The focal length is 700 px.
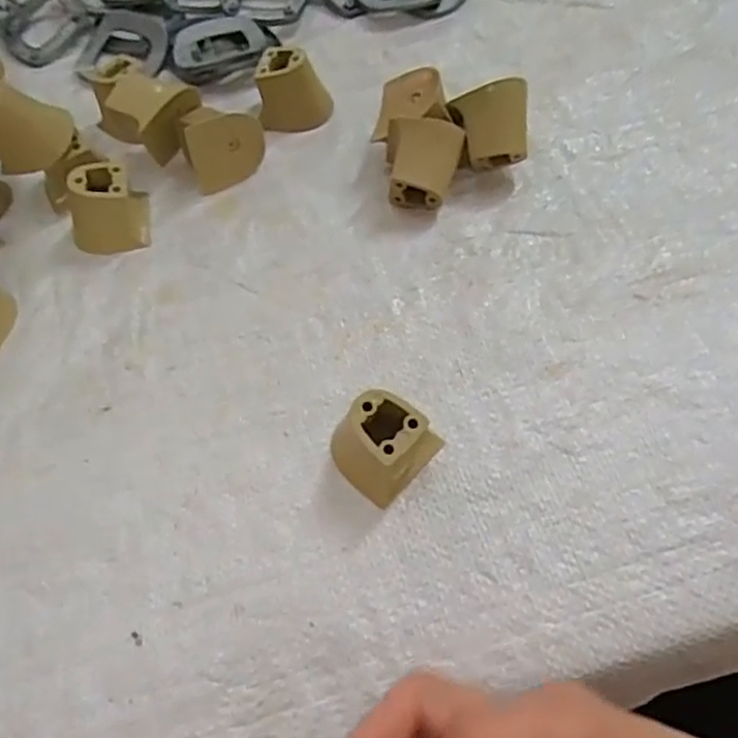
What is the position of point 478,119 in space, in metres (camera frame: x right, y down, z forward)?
(0.061, -0.141, 0.394)

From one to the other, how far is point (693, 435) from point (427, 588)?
0.143 meters

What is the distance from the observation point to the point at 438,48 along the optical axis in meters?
0.472

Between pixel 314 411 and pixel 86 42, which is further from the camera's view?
pixel 86 42

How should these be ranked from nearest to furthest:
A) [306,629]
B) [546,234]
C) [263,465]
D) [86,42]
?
1. [306,629]
2. [263,465]
3. [546,234]
4. [86,42]

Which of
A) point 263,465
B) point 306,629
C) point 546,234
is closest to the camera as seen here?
point 306,629

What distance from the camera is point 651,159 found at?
1.348 ft

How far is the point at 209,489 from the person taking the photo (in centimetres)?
32.9

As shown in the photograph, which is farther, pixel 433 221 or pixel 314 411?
pixel 433 221

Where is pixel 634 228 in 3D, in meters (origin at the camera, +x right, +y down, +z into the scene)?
(0.146, -0.077, 0.385)

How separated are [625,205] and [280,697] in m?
0.309

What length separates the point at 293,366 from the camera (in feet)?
1.176

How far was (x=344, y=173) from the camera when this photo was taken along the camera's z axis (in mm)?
420

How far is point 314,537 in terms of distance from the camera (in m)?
0.313

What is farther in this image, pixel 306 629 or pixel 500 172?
pixel 500 172

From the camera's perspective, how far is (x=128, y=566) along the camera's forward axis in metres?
0.312

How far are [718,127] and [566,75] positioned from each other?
97 millimetres

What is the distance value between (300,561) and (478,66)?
13.31 inches

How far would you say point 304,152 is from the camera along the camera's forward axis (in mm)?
437

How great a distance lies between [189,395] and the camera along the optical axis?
35.5 centimetres

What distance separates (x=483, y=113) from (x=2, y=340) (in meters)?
0.294

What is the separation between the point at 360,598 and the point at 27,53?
0.450 m

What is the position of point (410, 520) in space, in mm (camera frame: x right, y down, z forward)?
(19, 68, 314)
